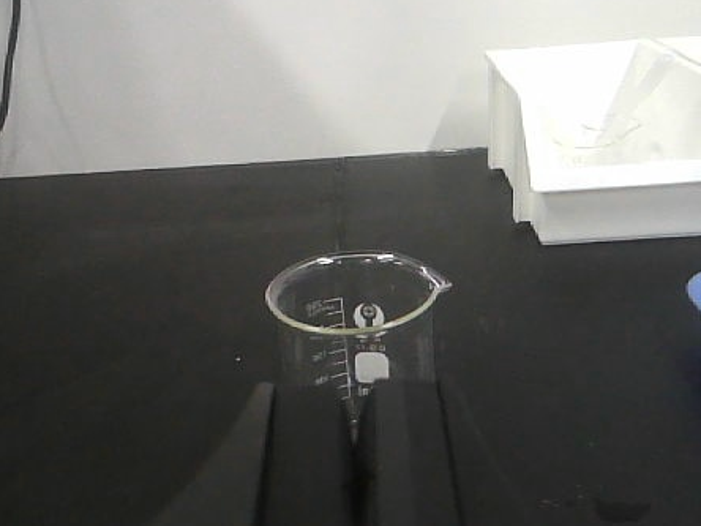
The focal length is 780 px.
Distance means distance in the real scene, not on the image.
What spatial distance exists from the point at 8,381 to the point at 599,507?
1.117 ft

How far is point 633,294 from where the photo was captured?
1.693 ft

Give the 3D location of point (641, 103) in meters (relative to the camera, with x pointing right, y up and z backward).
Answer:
(0.257, 0.141, -0.684)

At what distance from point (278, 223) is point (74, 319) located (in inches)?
7.82

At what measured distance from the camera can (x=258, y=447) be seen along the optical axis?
98mm

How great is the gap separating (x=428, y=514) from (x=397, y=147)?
765 mm

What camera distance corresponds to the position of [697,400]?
0.409 metres

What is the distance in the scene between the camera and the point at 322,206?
700 millimetres

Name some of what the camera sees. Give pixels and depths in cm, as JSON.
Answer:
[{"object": "black table", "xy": [106, 332], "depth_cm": 51.8}]

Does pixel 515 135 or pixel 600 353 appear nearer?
pixel 600 353

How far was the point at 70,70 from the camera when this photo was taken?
2.629 ft

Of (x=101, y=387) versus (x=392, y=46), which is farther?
(x=392, y=46)

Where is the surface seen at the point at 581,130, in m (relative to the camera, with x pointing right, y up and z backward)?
(0.223, 0.128, -0.746)

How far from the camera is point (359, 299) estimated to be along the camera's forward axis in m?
0.382

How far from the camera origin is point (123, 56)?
79.5cm

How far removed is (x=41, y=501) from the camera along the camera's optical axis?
376 millimetres

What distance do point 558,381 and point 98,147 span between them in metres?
0.589
